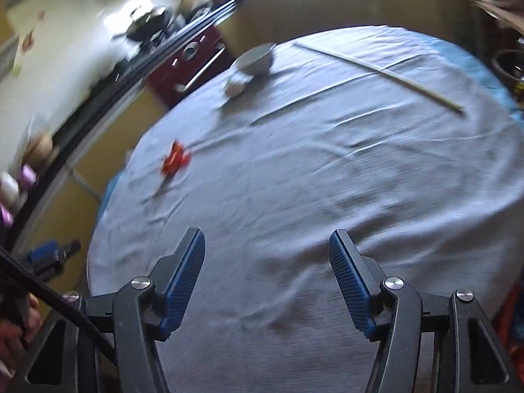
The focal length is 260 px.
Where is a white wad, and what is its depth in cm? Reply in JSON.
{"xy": [236, 87], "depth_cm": 58.3}
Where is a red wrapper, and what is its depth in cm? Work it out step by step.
Location: (176, 159)
Endpoints: (168, 177), (184, 147)
Apparent size = √((184 - 168)² + (177 - 147)²) = 34 px
Physical size ≈ 7.0 cm
Distance from the camera = focal length · physical size / apparent size = 260 · 7.0 / 34 = 53.5 cm
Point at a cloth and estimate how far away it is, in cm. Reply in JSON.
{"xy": [323, 184], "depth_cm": 30.0}
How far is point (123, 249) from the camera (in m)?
0.39
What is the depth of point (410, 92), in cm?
33.6
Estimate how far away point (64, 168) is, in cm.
57.5
